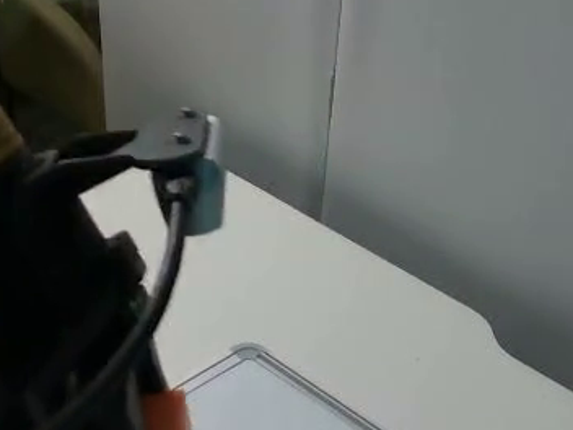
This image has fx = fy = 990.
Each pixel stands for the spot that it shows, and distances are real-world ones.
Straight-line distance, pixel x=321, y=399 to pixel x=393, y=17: 358 mm.
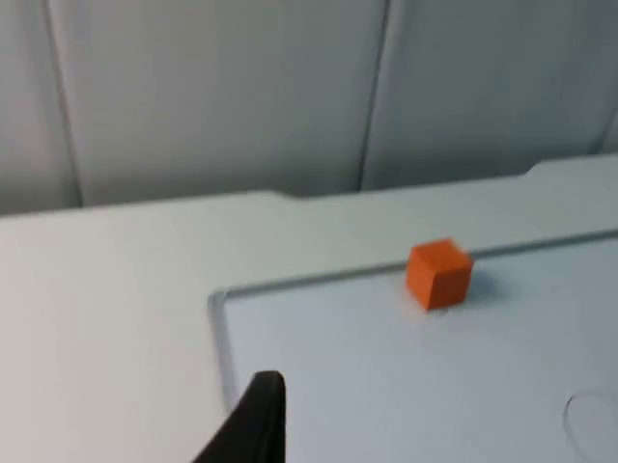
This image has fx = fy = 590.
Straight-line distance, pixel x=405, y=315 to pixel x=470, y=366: 84 mm.
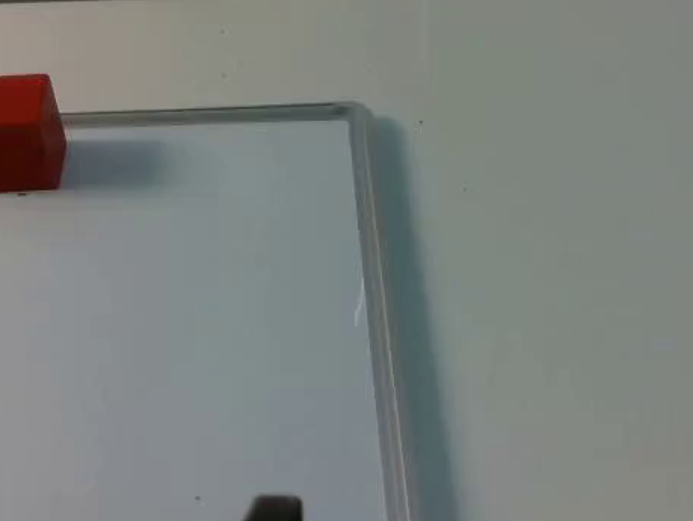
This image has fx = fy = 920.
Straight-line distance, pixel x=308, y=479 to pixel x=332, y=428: 30 mm.
